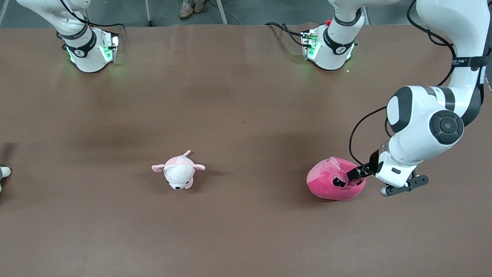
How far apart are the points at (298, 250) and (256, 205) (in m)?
0.21
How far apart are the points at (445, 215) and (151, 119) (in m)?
1.16
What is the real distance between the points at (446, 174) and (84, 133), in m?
1.41
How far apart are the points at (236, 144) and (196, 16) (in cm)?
173.9
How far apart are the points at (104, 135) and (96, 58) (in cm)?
34.4
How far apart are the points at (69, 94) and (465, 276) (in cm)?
162.2
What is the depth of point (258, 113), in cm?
120.7
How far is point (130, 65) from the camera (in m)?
1.30
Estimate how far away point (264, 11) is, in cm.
245.9
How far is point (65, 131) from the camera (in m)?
1.19
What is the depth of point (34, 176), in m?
1.12
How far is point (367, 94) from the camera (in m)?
1.23
